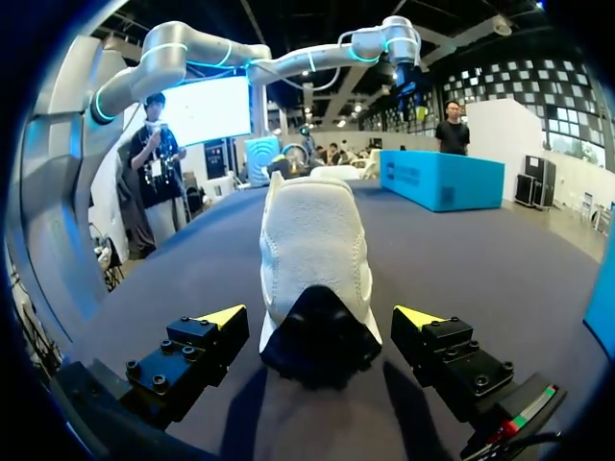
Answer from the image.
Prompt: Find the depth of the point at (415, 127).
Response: 548.3cm

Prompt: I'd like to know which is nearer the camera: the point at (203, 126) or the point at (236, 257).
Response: the point at (236, 257)

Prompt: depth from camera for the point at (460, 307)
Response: 15.5cm

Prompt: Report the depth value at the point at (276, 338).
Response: 11.0cm

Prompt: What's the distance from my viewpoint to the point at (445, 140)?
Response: 189.3cm

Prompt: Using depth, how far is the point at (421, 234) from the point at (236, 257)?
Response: 30.4cm

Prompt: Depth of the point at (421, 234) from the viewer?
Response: 31.9cm

